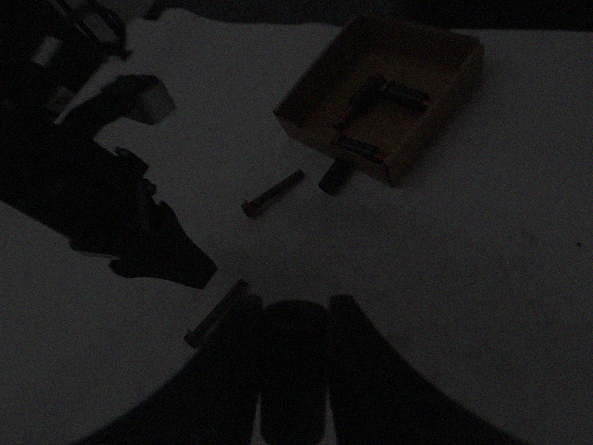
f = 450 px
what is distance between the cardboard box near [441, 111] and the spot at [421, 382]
Approx. 38.2 centimetres.
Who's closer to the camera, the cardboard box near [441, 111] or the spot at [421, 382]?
The spot at [421, 382].
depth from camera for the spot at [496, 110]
Approx. 43.4 centimetres.
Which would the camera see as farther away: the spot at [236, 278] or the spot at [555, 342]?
The spot at [236, 278].
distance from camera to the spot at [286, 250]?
Approx. 43.7 centimetres.
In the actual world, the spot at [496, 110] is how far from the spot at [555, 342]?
Approx. 21.8 centimetres.
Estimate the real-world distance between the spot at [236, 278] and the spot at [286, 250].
Approx. 5.6 centimetres.
